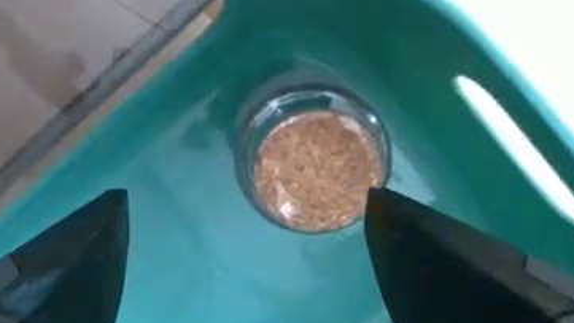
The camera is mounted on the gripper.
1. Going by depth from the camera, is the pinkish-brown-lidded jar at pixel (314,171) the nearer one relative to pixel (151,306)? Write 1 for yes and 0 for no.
1
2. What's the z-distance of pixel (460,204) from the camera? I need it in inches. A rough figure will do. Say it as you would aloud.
Eight inches.
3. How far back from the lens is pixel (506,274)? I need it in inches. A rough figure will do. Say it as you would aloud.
Three inches.
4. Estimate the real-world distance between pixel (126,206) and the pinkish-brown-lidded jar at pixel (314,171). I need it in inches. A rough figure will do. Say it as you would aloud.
Two inches.
